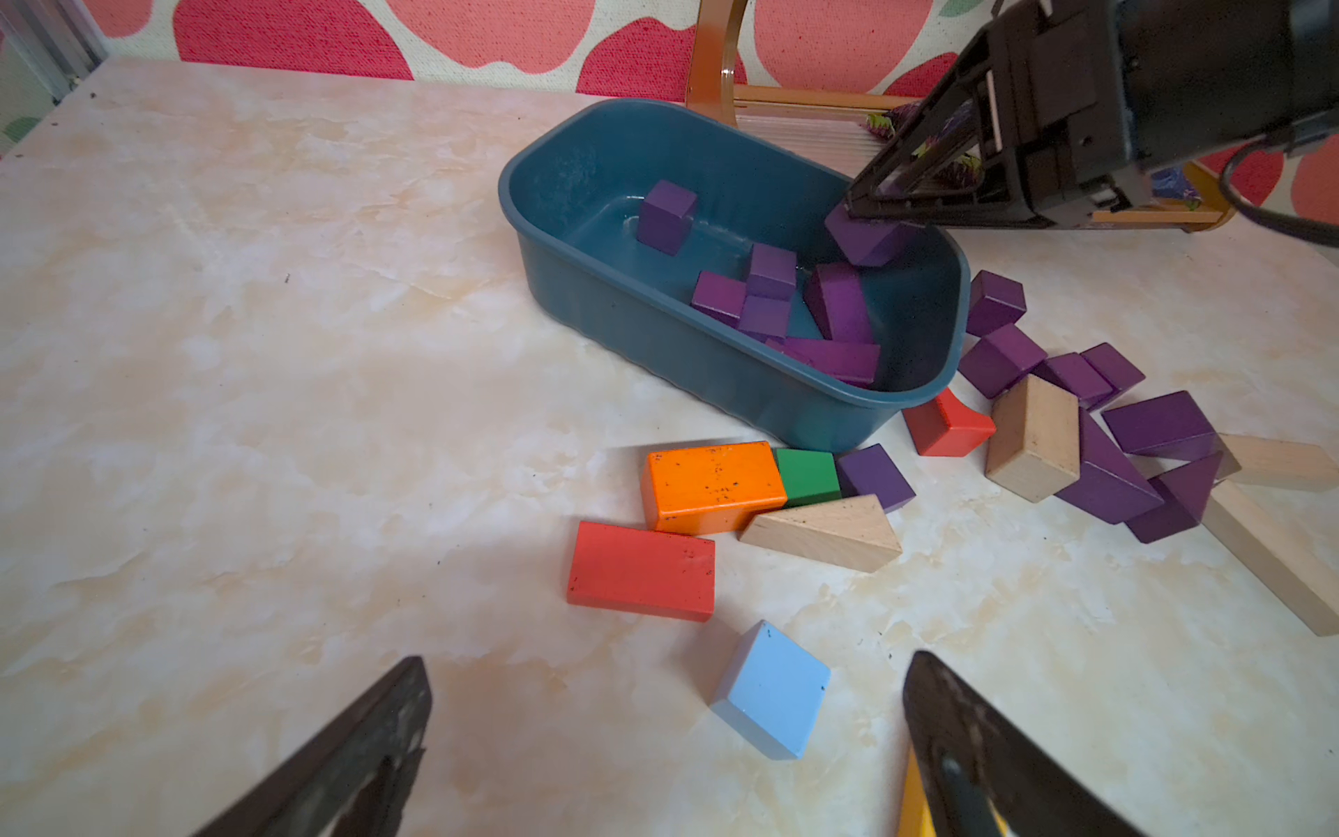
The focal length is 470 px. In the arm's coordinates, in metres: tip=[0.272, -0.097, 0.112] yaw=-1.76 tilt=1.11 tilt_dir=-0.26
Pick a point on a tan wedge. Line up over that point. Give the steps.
Tan wedge: at (821, 533)
Spot straight below the gripper: (623, 721)
Error right in the image ≈ 0.080 m
Error up in the image ≈ 0.063 m
Image right, in the arm's axes = (cos(yaw), sin(yaw)) = (cos(-1.76), sin(-1.76)) = (-0.188, -0.982)
Image up, in the arm's axes = (-sin(yaw), cos(yaw)) = (0.982, -0.188)
Move = error right × image right + error up × image up = 0.080 × (-0.188, -0.982) + 0.063 × (0.982, -0.188) = (0.047, -0.090) m
Target = tip + move = (0.272, -0.097) + (0.047, -0.090) = (0.319, -0.187) m
Length of the move = √(0.047² + (-0.090)²) = 0.102 m
Already lined up (within 0.02 m)? 0.102 ≥ 0.02, so no
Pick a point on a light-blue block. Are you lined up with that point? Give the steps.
Light-blue block: at (772, 688)
Spot straight below the gripper: (623, 721)
Error right in the image ≈ 0.049 m
Error up in the image ≈ 0.007 m
Image right, in the arm's axes = (cos(yaw), sin(yaw)) = (cos(-1.76), sin(-1.76)) = (-0.188, -0.982)
Image up, in the arm's axes = (-sin(yaw), cos(yaw)) = (0.982, -0.188)
Move = error right × image right + error up × image up = 0.049 × (-0.188, -0.982) + 0.007 × (0.982, -0.188) = (-0.002, -0.049) m
Target = tip + move = (0.272, -0.097) + (-0.002, -0.049) = (0.270, -0.146) m
Length of the move = √((-0.002)² + (-0.049)²) = 0.049 m
Lined up (within 0.02 m)? 0.049 ≥ 0.02, so no
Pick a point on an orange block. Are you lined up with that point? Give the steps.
Orange block: at (714, 485)
Spot straight below the gripper: (623, 721)
Error right in the image ≈ 0.034 m
Error up in the image ≈ 0.080 m
Image right, in the arm's axes = (cos(yaw), sin(yaw)) = (cos(-1.76), sin(-1.76)) = (-0.188, -0.982)
Image up, in the arm's axes = (-sin(yaw), cos(yaw)) = (0.982, -0.188)
Move = error right × image right + error up × image up = 0.034 × (-0.188, -0.982) + 0.080 × (0.982, -0.188) = (0.072, -0.048) m
Target = tip + move = (0.272, -0.097) + (0.072, -0.048) = (0.344, -0.145) m
Length of the move = √(0.072² + (-0.048)²) = 0.087 m
Lined up (within 0.02 m)? 0.087 ≥ 0.02, so no
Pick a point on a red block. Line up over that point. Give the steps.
Red block: at (642, 568)
Spot straight below the gripper: (623, 721)
Error right in the image ≈ 0.005 m
Error up in the image ≈ 0.049 m
Image right, in the arm's axes = (cos(yaw), sin(yaw)) = (cos(-1.76), sin(-1.76)) = (-0.188, -0.982)
Image up, in the arm's axes = (-sin(yaw), cos(yaw)) = (0.982, -0.188)
Move = error right × image right + error up × image up = 0.005 × (-0.188, -0.982) + 0.049 × (0.982, -0.188) = (0.047, -0.014) m
Target = tip + move = (0.272, -0.097) + (0.047, -0.014) = (0.319, -0.111) m
Length of the move = √(0.047² + (-0.014)²) = 0.049 m
Already lined up (within 0.02 m)? 0.049 ≥ 0.02, so no
